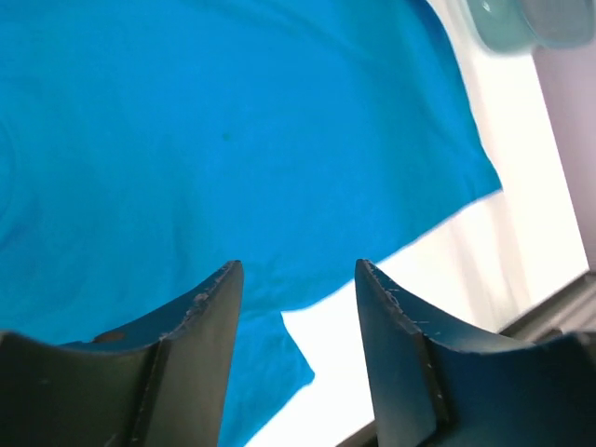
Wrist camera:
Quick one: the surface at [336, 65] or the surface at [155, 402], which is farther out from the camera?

The surface at [336, 65].

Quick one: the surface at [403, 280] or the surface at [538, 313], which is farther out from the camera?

The surface at [538, 313].

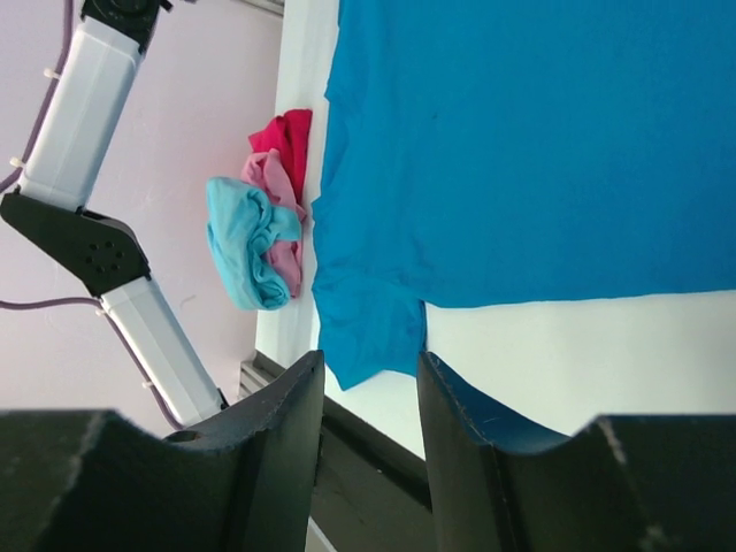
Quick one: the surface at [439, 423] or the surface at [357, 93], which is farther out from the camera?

The surface at [357, 93].

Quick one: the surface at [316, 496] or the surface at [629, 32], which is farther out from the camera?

The surface at [316, 496].

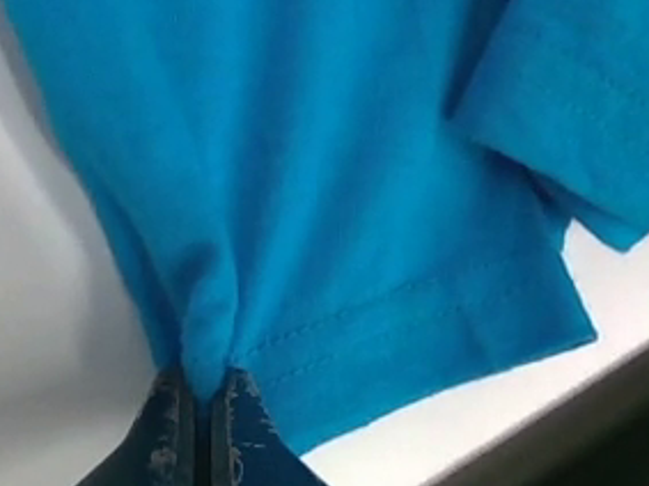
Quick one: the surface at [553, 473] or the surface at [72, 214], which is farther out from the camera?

The surface at [553, 473].

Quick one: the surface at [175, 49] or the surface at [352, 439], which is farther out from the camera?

The surface at [352, 439].

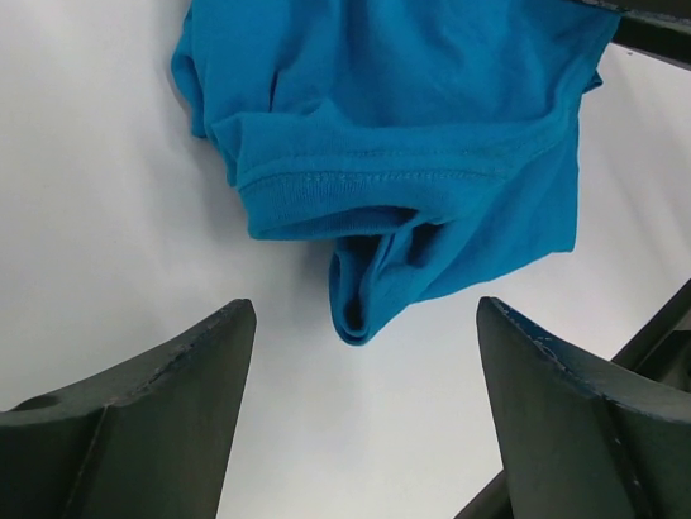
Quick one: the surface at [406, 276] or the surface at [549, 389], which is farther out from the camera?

The surface at [406, 276].

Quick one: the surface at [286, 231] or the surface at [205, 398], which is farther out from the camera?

The surface at [286, 231].

